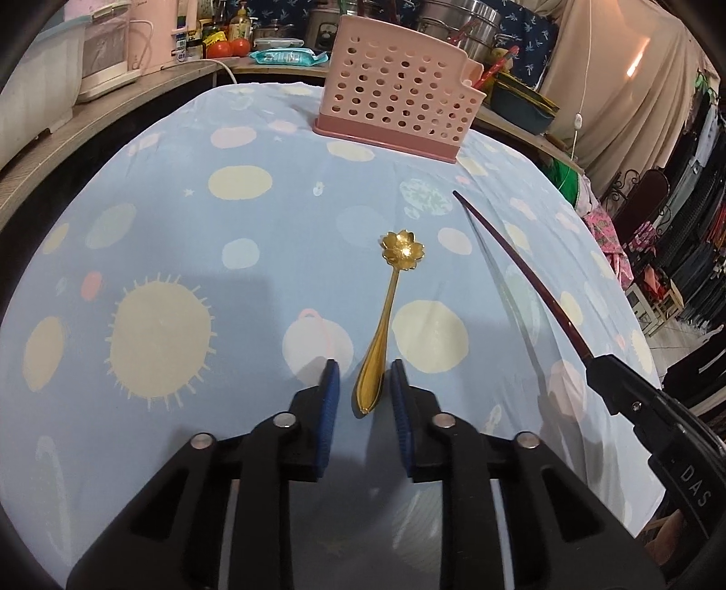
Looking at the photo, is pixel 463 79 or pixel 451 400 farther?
pixel 463 79

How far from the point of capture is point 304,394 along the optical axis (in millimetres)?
93

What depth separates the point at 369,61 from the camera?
0.209 metres

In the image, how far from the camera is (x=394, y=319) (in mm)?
150

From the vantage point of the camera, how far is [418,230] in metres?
0.202

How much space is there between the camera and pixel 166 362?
0.339ft

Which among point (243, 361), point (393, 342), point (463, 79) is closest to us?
point (243, 361)

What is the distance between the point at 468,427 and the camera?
73mm

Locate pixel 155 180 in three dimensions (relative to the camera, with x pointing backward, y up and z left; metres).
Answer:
(-0.170, 0.095, 0.174)

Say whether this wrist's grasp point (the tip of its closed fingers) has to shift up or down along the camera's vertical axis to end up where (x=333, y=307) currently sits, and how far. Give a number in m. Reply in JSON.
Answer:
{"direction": "up", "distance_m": 0.028}

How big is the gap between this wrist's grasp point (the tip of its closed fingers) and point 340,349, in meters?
0.014

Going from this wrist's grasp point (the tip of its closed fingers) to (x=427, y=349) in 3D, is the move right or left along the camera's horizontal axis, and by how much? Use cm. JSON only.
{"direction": "right", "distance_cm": 3.4}

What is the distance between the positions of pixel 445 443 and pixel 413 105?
1.019 ft

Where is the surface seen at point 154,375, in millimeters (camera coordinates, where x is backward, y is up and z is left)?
(-98, -37, 97)

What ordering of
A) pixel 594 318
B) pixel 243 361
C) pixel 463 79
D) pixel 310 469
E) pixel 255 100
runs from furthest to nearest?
pixel 255 100, pixel 463 79, pixel 594 318, pixel 243 361, pixel 310 469

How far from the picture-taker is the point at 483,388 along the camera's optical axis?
0.448ft

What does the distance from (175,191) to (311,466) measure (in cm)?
20.9

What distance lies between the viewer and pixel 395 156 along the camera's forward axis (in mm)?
273

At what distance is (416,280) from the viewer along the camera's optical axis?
0.561 ft

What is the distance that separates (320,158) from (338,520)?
0.866 feet

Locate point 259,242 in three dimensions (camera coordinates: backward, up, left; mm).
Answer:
(-159, 32, 63)

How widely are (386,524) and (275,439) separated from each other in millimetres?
68

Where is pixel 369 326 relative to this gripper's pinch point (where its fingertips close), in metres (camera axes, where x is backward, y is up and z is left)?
(-0.013, 0.018, -0.003)

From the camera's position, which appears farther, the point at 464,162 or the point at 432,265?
the point at 464,162

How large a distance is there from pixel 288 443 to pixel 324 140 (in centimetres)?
27.6

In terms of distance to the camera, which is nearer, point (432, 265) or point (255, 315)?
point (255, 315)
